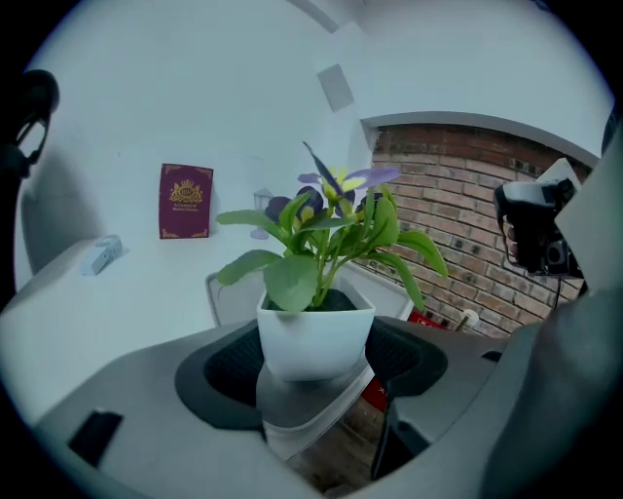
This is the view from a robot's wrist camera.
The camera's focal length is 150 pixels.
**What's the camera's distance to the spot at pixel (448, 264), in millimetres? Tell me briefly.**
Looking through the camera, the spot at pixel (448, 264) is about 491 mm away.

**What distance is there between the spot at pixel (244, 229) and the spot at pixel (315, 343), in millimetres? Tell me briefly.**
From the spot at pixel (244, 229) to the spot at pixel (315, 343) it is 551 mm.

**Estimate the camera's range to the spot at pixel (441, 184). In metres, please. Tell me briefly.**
The z-distance from the camera to the spot at pixel (441, 184) is 0.488 m.

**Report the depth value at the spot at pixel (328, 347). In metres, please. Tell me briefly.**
The distance from the camera to the spot at pixel (328, 347) is 0.069 m.

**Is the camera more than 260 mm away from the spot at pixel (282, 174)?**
yes

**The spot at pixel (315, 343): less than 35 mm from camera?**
no

